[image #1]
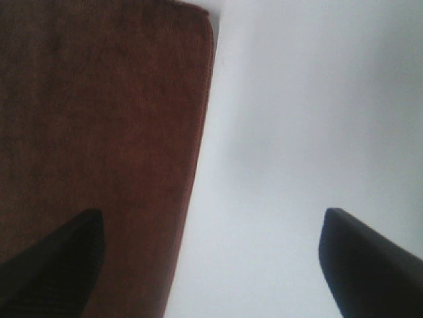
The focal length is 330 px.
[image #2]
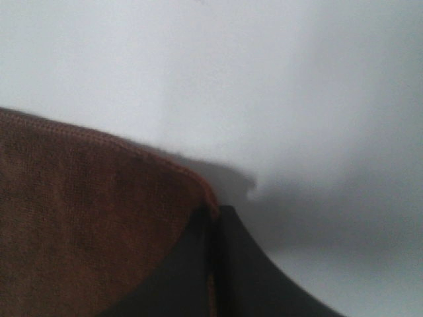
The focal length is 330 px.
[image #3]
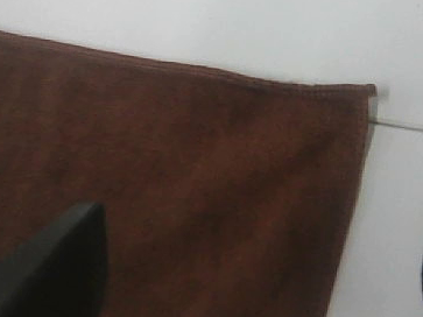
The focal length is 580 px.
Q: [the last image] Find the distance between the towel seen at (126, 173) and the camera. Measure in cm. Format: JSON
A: {"estimate_cm": 24.6}
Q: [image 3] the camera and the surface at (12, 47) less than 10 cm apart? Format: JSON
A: {"estimate": false}
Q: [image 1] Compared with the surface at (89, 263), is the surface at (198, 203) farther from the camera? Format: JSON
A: {"estimate": true}
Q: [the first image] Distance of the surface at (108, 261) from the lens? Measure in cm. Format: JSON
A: {"estimate_cm": 28.0}
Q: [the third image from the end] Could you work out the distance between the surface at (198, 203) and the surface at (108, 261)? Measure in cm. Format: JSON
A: {"estimate_cm": 9.1}
